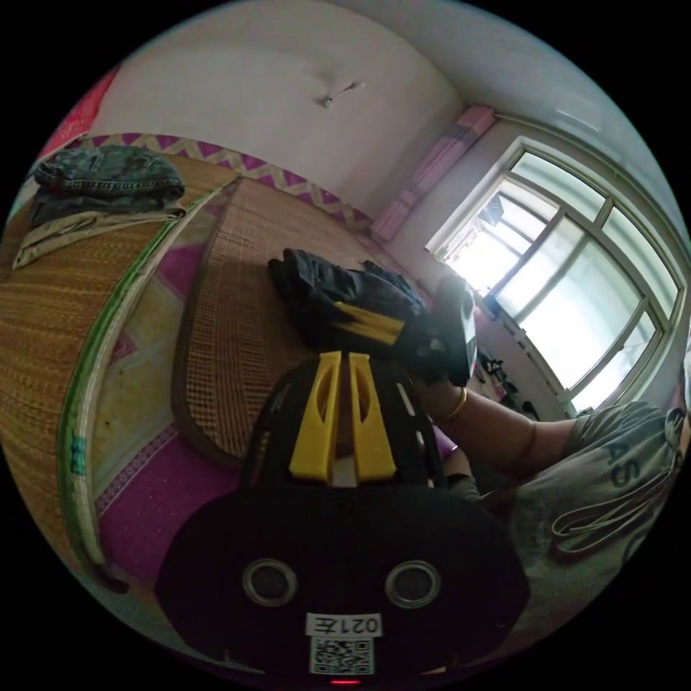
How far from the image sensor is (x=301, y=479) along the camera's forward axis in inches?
2.40

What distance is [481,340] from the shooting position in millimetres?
1553

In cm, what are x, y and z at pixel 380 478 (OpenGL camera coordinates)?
(1.0, -4.3, -6.1)

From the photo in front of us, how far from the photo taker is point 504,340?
142.9 cm

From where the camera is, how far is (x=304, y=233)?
92.9cm

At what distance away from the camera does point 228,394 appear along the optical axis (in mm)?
226

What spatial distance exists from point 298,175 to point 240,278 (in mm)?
2261

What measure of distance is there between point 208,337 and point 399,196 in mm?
2711

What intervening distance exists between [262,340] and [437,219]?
8.135ft

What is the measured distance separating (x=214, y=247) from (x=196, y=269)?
108mm

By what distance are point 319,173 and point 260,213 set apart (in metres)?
1.70

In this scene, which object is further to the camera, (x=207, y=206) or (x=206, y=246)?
(x=207, y=206)

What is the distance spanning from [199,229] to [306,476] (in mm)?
691

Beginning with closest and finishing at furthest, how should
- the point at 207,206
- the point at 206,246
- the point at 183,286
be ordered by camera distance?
the point at 183,286 → the point at 206,246 → the point at 207,206

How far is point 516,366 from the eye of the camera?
1.36m

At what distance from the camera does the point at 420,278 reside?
2063 millimetres

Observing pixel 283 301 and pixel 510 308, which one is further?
pixel 510 308

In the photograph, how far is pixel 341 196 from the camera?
2085 mm

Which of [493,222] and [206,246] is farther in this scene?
[493,222]

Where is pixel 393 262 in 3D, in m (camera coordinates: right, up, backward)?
(0.472, 0.976, -2.046)

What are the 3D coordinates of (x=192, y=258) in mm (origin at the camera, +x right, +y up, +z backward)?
(-361, 217, -352)

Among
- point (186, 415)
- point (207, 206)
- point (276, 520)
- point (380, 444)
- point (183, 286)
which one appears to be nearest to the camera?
point (276, 520)

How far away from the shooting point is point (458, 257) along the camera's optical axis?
6.649 ft
